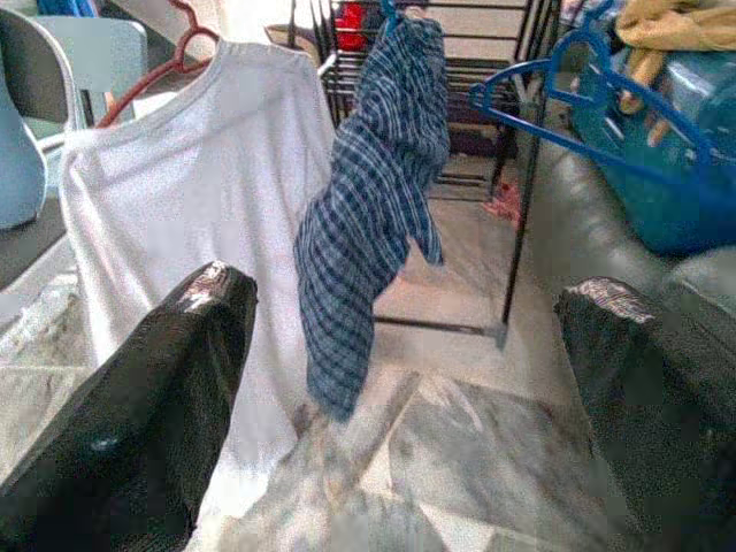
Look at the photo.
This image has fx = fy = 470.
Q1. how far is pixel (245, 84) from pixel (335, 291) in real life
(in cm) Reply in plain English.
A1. roughly 27.9 centimetres

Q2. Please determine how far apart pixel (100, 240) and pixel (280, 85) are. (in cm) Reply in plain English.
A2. I get 29.2 centimetres.

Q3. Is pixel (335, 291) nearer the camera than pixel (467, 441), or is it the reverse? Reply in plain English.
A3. The closer one is pixel (335, 291).

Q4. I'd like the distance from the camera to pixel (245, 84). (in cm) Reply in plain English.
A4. Estimated at 54.6 centimetres.

